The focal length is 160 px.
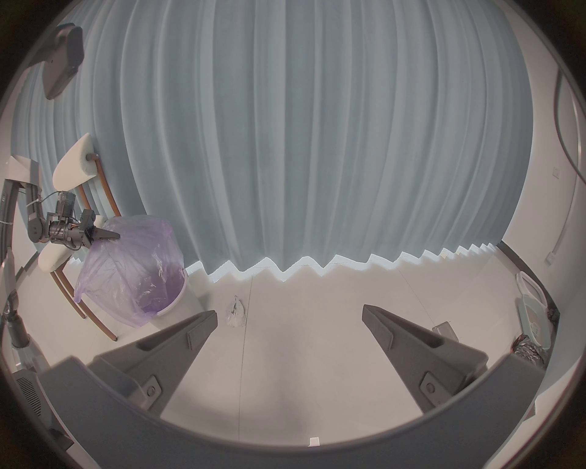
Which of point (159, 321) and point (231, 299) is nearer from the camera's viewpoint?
point (159, 321)

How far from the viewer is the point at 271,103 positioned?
383mm

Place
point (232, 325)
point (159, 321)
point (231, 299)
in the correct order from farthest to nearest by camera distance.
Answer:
point (231, 299), point (232, 325), point (159, 321)

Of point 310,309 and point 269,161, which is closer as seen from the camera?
point 269,161

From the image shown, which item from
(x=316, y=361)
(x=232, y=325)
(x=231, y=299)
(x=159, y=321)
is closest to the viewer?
(x=159, y=321)

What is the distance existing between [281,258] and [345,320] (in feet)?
1.23

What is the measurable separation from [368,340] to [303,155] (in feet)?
2.30

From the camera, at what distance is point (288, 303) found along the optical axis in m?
0.65

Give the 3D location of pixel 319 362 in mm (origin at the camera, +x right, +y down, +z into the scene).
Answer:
(87, 428, 440)

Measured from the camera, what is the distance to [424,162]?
477 millimetres

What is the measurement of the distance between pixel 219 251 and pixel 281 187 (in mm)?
451

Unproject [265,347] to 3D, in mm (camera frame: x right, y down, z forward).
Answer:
(-97, 399, 484)

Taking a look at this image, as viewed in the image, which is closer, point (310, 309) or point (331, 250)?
point (310, 309)

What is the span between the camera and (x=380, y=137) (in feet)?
1.46

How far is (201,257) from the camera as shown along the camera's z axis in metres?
0.66

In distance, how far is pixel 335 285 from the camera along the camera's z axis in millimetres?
722

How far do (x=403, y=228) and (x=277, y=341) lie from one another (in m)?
0.73

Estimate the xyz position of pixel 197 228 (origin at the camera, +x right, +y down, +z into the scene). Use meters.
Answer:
(-0.395, -0.027, 0.594)

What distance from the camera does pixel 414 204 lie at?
582mm

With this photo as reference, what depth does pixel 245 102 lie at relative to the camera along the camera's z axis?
15.46 inches

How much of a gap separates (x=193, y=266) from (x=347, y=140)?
36.82 inches

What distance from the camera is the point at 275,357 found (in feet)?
1.49

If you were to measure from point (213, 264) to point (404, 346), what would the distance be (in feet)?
2.66
